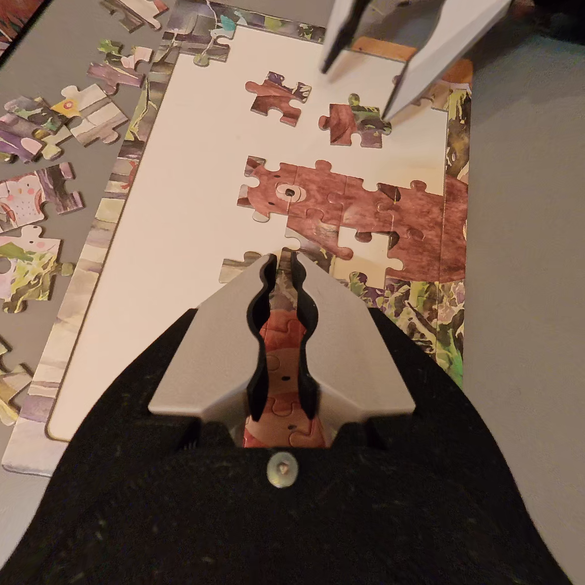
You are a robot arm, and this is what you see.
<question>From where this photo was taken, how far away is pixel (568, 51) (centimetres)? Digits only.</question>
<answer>20.8</answer>
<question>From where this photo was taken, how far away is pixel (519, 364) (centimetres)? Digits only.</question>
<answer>15.5</answer>
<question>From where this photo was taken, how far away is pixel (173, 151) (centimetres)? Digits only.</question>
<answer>16.0</answer>
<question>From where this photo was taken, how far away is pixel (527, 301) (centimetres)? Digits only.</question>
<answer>16.3</answer>
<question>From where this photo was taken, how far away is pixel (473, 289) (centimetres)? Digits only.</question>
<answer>16.2</answer>
